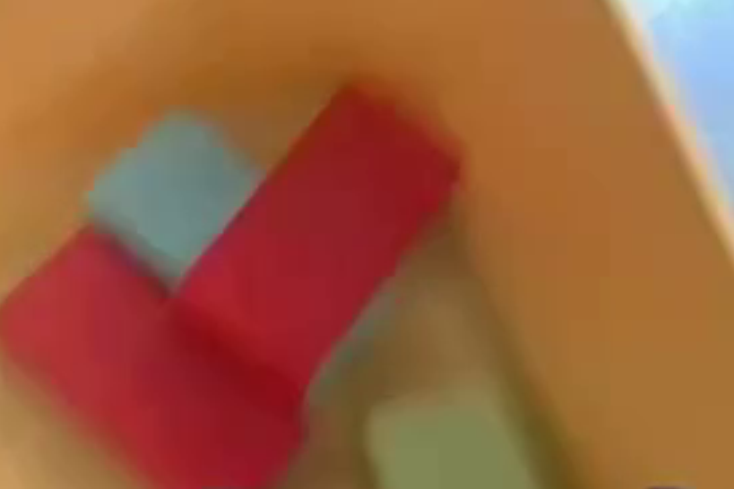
Tell me if the red bar near x=133, y=372 is wider than 0.04m.
A: No B: Yes
Answer:
A
How long is the red bar near x=133, y=372 in reality?
A: 0.041m B: 0.061m C: 0.133m D: 0.090m
Answer:
B
Please report the distance between the lens and the red bar near x=133, y=372.
A: 0.358m B: 0.079m C: 0.762m D: 0.168m
Answer:
D
